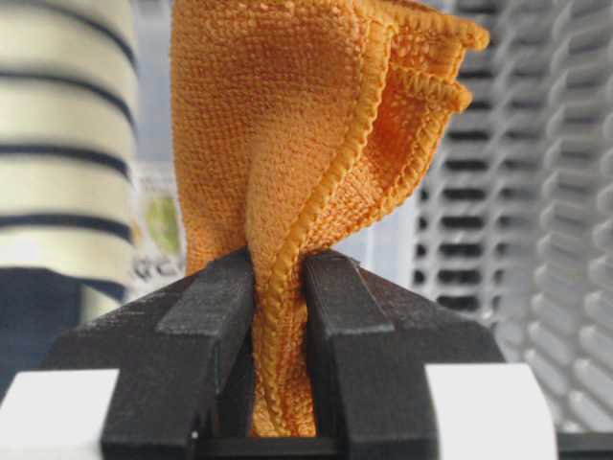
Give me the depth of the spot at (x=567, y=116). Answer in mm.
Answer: 262 millimetres
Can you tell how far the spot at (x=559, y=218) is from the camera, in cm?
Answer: 27.1 centimetres
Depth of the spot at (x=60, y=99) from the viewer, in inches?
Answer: 7.1 inches
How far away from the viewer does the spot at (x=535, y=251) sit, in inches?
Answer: 11.4 inches
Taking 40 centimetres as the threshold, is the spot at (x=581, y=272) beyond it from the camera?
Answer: no
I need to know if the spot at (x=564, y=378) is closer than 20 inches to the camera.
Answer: yes
